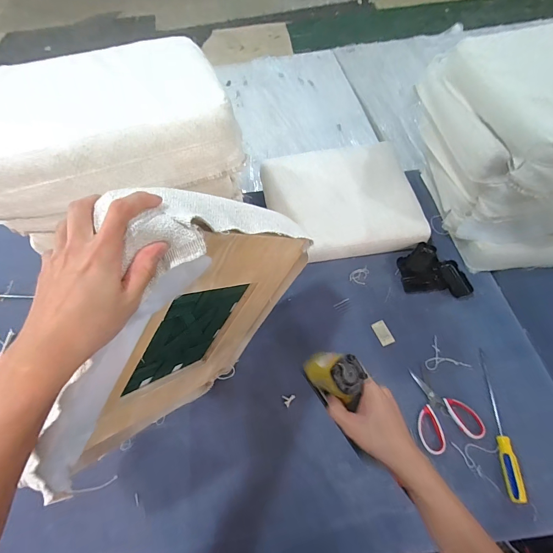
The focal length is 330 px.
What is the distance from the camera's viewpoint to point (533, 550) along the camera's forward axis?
1090 millimetres

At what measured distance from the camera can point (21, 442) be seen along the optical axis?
23.3 centimetres

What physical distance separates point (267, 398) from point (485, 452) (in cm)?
46.6

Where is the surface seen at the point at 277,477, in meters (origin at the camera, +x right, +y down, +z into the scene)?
(0.003, 0.420, 0.683)

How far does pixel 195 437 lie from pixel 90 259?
583mm

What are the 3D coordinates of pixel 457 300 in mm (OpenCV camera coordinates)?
(481, 64, 867)

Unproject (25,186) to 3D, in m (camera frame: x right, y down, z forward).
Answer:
(-0.399, -0.143, 0.519)

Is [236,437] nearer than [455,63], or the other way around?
[236,437]

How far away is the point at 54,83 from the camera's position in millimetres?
660

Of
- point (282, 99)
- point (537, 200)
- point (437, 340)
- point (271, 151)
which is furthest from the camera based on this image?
point (282, 99)

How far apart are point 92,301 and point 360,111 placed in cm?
168.0

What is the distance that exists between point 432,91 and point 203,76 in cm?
66.1

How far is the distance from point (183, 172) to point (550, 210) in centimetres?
84.5

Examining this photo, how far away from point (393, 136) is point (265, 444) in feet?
4.55

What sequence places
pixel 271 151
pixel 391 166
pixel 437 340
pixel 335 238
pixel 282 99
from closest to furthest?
pixel 437 340
pixel 335 238
pixel 391 166
pixel 271 151
pixel 282 99

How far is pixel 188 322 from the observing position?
0.53 meters

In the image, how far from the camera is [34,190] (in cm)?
53.0

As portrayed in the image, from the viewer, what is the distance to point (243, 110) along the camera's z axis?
1635 mm

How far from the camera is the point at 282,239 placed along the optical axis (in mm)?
525

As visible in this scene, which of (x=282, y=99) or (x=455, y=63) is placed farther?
(x=282, y=99)

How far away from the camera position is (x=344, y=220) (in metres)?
0.92

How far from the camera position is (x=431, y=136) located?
3.161 feet

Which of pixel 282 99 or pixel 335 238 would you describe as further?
pixel 282 99
